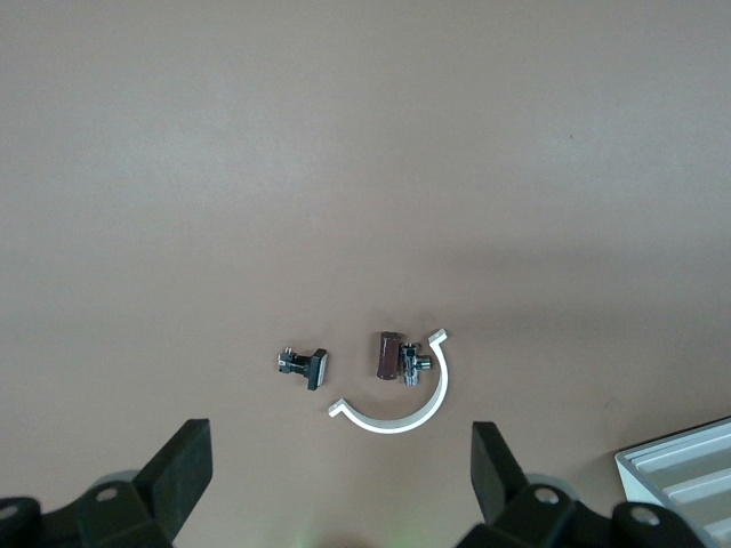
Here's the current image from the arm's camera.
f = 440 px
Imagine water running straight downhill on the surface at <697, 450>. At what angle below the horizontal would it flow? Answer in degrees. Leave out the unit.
8
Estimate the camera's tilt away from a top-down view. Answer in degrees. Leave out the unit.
10
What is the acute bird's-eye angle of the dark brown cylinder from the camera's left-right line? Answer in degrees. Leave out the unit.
86
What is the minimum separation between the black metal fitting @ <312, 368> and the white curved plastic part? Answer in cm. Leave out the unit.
3.7
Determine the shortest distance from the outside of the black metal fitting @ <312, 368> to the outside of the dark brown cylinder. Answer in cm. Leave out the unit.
7.1
